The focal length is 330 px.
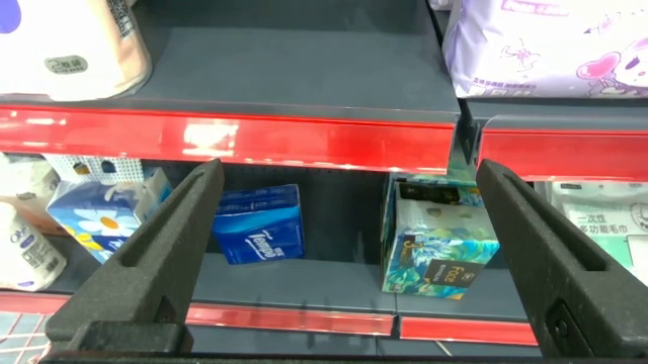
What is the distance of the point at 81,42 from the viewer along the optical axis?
0.232 meters

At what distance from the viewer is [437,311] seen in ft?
1.876

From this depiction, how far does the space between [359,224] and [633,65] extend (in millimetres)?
508

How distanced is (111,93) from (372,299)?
1.650 feet

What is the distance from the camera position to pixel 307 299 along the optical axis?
1.948 feet

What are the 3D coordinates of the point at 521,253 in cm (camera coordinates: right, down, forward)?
(5.7, 2.0, 9.4)

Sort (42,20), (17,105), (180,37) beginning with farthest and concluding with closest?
(180,37) > (17,105) > (42,20)

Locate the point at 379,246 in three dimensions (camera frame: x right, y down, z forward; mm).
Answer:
(112, 127, 654)

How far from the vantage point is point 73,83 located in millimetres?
251

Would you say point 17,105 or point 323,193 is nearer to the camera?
point 17,105

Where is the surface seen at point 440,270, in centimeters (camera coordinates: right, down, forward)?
(18.2, 13.6, 50.5)

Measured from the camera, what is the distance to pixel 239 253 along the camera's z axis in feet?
1.990

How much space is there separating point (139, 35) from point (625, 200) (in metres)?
0.765

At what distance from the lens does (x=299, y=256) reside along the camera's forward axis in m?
0.640

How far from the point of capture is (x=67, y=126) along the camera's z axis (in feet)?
0.888

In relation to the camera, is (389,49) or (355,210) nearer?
(389,49)

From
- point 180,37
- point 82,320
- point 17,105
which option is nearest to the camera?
point 82,320

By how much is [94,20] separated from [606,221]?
74.9 centimetres

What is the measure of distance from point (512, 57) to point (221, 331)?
2.022 feet

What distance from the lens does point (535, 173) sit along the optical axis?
0.261 m

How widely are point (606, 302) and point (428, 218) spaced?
0.391m

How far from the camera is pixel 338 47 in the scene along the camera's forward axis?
0.324 meters

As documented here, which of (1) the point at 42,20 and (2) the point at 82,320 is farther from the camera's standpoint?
(1) the point at 42,20
